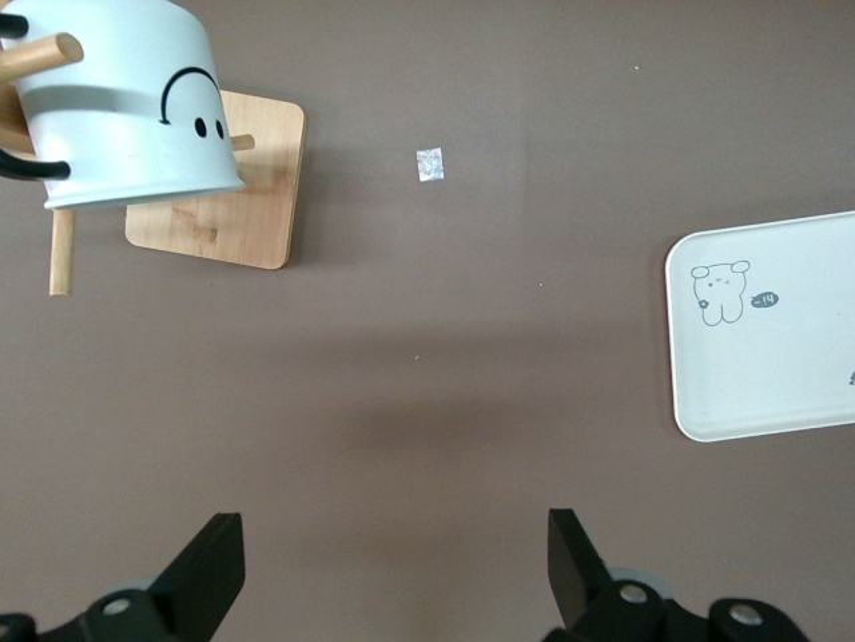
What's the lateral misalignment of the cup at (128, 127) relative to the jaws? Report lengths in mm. I'd say 124 mm to the left.
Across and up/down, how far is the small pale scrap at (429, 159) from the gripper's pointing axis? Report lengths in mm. Go 7 mm to the right and 195 mm up.
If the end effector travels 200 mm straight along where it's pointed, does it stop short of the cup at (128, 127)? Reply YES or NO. NO
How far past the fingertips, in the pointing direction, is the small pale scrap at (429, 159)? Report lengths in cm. Estimated 36.2 cm.
